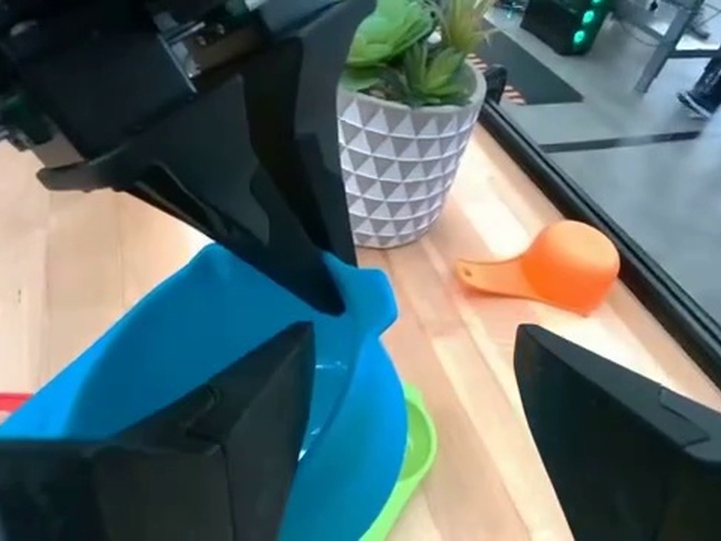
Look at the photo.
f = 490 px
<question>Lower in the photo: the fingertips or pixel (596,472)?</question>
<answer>In the photo, pixel (596,472) appears lower than the fingertips.</answer>
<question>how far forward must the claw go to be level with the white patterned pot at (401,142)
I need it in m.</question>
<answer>Around 0.228 metres forward.</answer>
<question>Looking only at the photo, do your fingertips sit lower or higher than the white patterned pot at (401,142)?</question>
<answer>The fingertips are lower in the photo.</answer>
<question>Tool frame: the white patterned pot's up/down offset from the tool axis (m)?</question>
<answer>I'd say 0.023 metres up.</answer>
